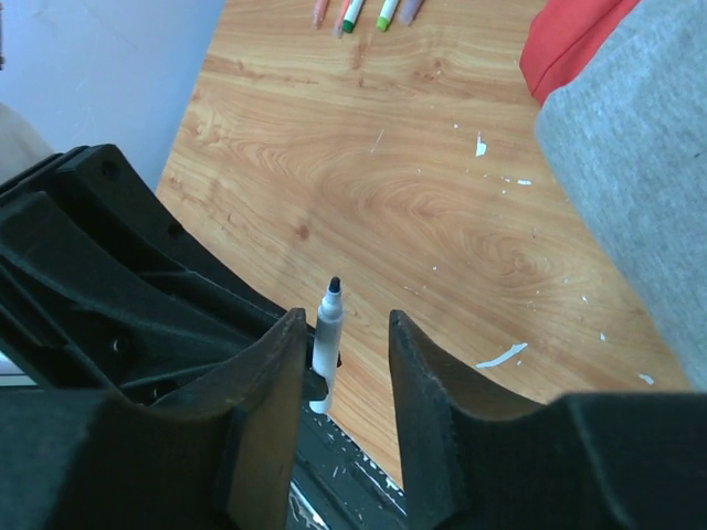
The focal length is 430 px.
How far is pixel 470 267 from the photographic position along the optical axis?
27.6 cm

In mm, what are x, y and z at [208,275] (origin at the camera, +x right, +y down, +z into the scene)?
(-54, 5, 164)

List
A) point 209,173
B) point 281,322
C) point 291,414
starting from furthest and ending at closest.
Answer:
point 209,173 → point 281,322 → point 291,414

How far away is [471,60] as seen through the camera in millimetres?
305

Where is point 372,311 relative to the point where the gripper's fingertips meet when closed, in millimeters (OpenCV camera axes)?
(23, 18, 173)

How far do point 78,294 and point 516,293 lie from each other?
219 mm

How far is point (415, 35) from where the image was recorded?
1.129ft

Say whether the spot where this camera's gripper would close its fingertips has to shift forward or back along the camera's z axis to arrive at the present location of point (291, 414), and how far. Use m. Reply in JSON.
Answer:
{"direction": "back", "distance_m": 0.044}

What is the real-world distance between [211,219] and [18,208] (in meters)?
0.384

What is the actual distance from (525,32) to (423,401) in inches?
11.35

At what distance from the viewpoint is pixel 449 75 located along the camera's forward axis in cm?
31.5

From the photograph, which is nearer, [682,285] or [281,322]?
[281,322]

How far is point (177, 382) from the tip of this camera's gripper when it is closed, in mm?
70

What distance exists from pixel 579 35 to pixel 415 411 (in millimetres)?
240

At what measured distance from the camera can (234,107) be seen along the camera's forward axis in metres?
0.519

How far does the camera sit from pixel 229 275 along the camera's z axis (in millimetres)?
169

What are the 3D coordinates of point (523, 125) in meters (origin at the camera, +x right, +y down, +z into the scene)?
(0.109, -0.087, 0.270)

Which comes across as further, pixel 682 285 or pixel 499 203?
pixel 499 203

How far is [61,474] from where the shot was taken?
0.030 metres

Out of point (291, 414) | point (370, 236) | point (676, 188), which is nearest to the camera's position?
point (291, 414)

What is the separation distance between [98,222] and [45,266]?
0.030 m

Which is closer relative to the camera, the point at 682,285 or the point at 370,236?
the point at 682,285

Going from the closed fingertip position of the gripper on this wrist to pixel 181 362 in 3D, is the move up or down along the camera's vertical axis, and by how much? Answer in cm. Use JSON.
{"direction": "down", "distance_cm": 1.8}

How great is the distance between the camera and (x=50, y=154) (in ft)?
0.523

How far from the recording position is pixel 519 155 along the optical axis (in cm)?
26.8

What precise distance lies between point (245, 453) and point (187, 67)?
701 millimetres

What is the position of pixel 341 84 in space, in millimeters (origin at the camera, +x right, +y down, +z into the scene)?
(-8, -164, 394)
